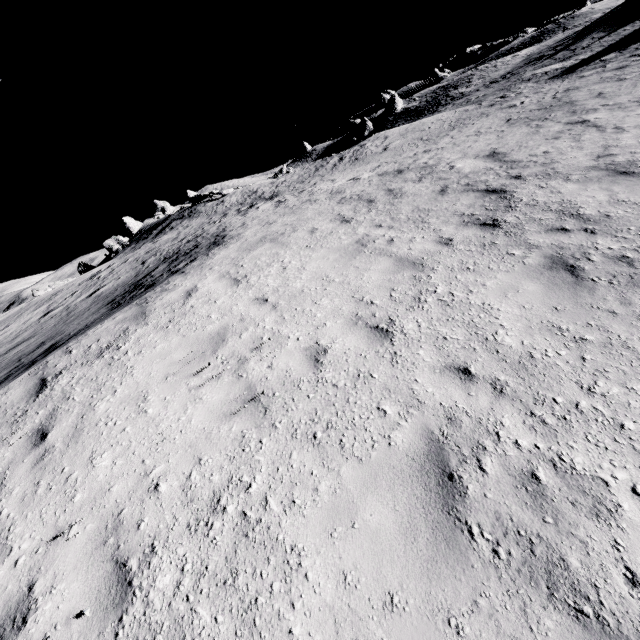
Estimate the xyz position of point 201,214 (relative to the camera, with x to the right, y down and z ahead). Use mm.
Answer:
(-10756, -9576, 29047)

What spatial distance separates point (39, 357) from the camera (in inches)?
313

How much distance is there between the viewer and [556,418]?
327cm

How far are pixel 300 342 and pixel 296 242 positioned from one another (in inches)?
183

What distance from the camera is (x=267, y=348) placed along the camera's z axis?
5414 mm

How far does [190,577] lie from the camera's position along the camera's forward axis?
2873 millimetres

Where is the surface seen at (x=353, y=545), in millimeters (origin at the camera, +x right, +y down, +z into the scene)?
(292, 1967, 2791)

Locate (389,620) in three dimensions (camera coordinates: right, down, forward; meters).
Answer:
(0.51, 2.23, 2.37)

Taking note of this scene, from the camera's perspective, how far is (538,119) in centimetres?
1348

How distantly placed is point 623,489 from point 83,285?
25.2m

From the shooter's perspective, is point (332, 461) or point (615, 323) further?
point (615, 323)

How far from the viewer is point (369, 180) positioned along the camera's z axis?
50.5 feet

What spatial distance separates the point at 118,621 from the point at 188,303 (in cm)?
550

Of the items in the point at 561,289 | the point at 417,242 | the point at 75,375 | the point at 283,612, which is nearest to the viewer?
the point at 283,612

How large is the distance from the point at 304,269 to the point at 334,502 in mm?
5374

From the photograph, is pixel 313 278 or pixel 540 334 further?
pixel 313 278

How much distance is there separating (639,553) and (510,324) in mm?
2668

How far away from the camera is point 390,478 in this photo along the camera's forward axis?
317 cm

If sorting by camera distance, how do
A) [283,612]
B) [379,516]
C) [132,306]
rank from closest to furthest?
[283,612]
[379,516]
[132,306]

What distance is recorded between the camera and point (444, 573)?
251 centimetres

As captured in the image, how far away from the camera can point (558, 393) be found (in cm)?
348

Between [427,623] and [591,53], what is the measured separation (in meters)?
34.0

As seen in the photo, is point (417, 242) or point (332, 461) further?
point (417, 242)
